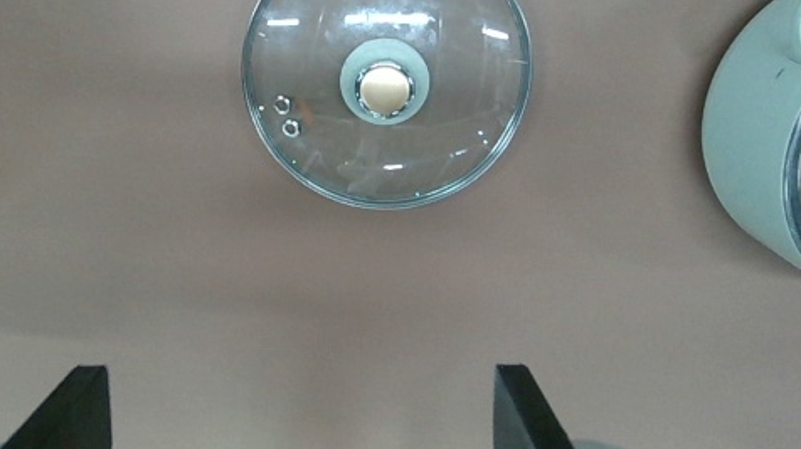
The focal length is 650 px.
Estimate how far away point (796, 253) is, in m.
0.439
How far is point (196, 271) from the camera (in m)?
0.606
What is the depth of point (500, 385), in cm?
14.7
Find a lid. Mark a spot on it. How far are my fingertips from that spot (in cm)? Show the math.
Where the fingertips would meet: at (304, 379), depth ≈ 16.4 cm
Lid: at (386, 51), depth ≈ 50.9 cm
Forward = object depth − fingertip depth = 50.9 − 16.4 = 34.5 cm
Right of the fingertips ≈ 4.2 cm
Down from the fingertips ≈ -12.6 cm
Straight-line distance = √(forward² + right² + down²) = √(34.5² + 4.2² + (-12.6)²) = 37.0 cm
